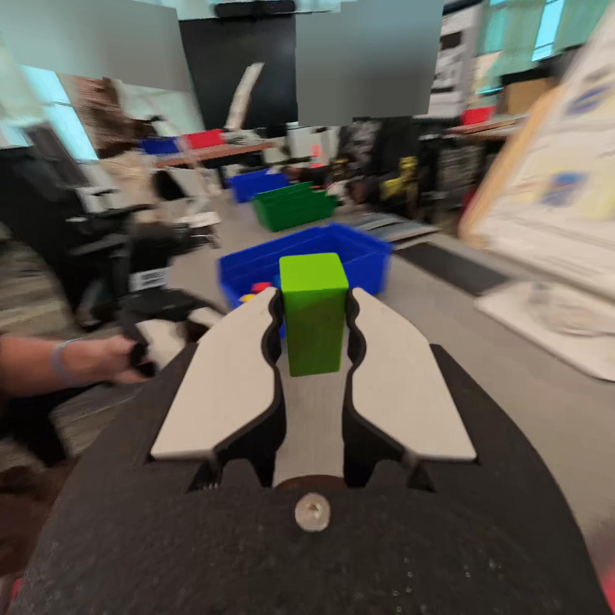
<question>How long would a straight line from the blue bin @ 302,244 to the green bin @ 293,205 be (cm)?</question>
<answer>About 42.0 centimetres.</answer>
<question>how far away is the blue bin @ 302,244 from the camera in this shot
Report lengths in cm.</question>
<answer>About 67.3 centimetres.</answer>
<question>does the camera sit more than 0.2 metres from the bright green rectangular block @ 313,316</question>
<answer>No.</answer>
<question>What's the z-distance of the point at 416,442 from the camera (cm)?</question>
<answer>About 6.3 centimetres.</answer>
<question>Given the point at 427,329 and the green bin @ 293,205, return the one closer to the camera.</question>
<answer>The point at 427,329.</answer>
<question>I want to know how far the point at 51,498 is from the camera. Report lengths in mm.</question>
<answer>About 384 millimetres.</answer>
